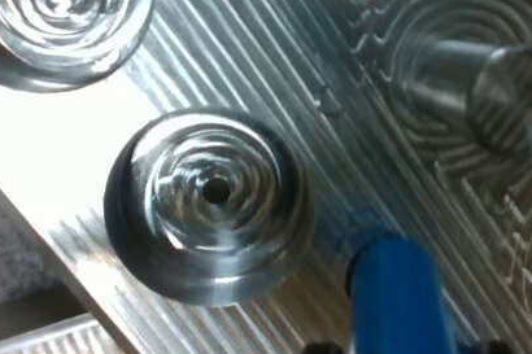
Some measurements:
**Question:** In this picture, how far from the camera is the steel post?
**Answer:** 11.6 cm

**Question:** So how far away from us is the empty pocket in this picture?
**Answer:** 16.2 cm

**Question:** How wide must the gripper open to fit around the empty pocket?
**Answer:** 4.0 cm

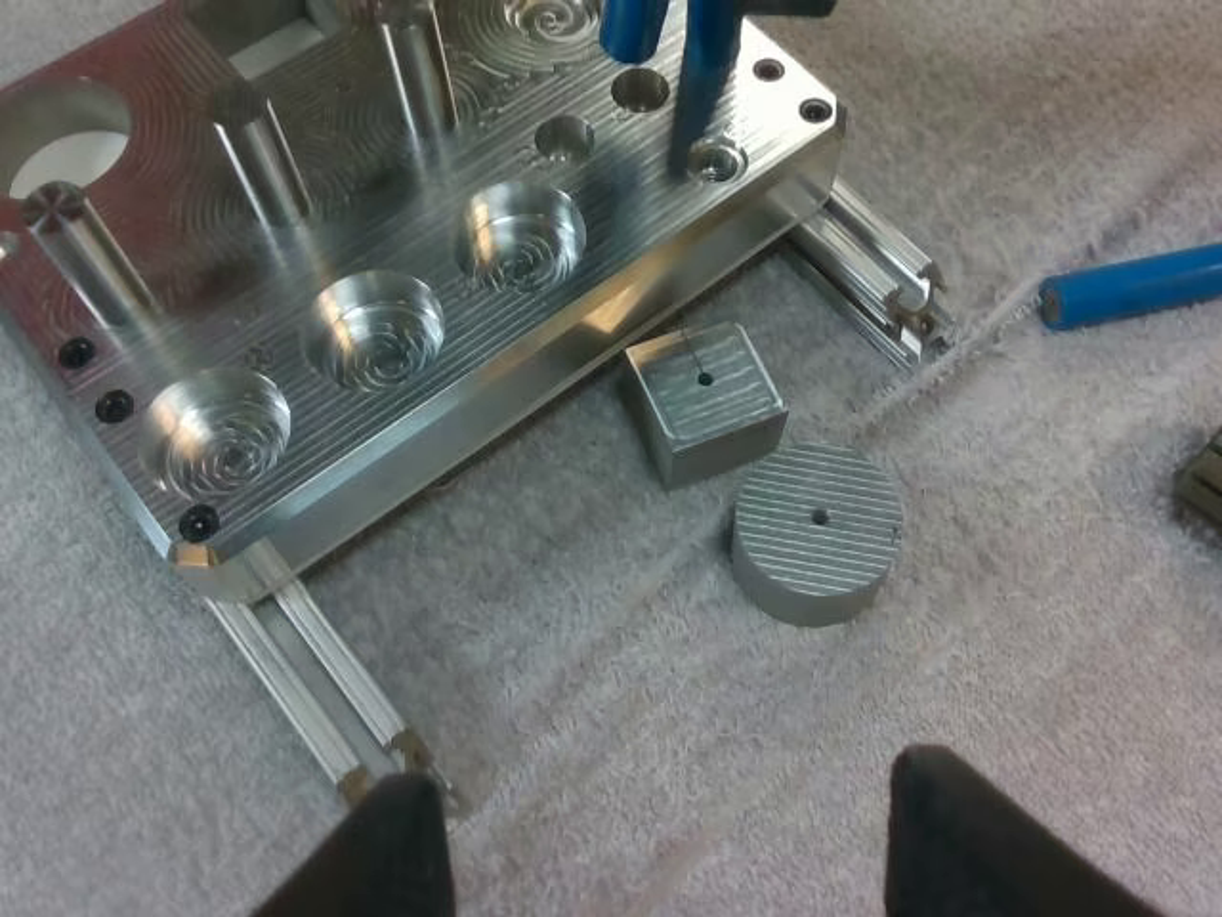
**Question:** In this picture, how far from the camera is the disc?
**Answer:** 34.0 cm

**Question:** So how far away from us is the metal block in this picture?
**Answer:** 35.8 cm

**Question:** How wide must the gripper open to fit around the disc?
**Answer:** 4.9 cm

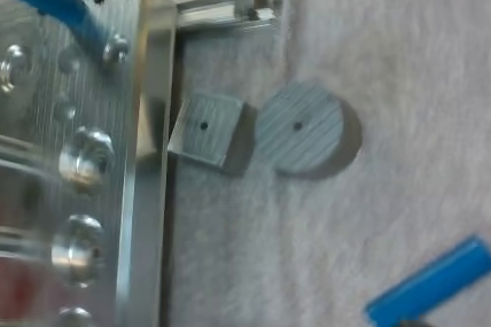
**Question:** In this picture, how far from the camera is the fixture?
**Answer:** 41.8 cm

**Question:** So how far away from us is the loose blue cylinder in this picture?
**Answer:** 32.7 cm

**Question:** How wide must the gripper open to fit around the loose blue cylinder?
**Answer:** 1.8 cm

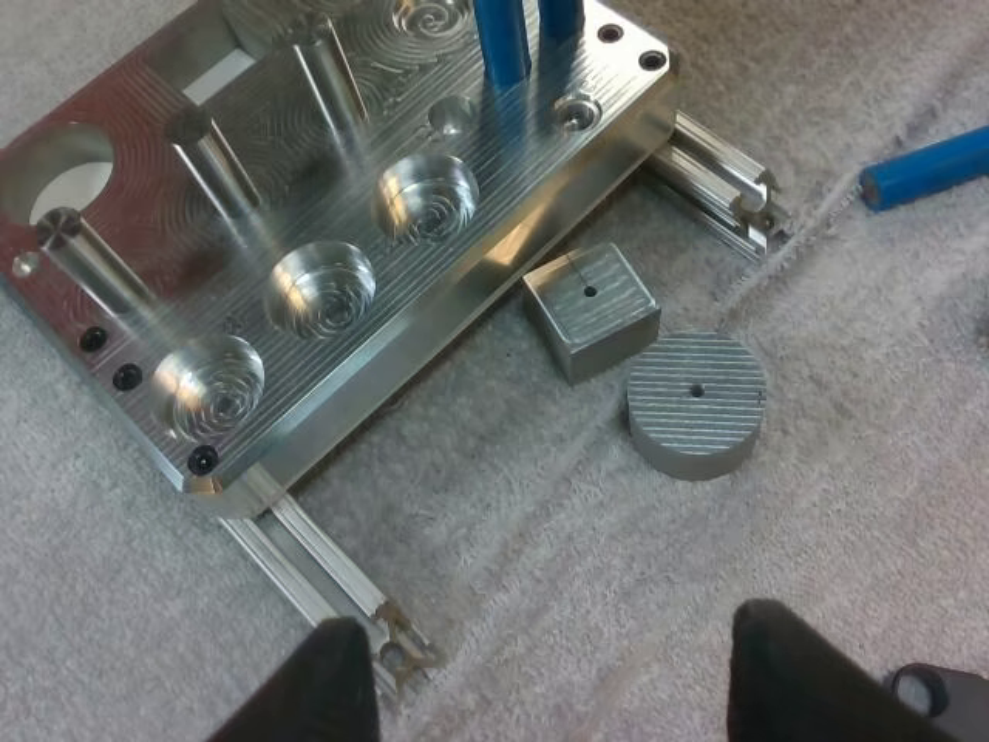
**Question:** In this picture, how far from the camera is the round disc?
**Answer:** 33.6 cm

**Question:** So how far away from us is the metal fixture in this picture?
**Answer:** 35.4 cm

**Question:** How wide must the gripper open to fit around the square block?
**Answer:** 4.4 cm

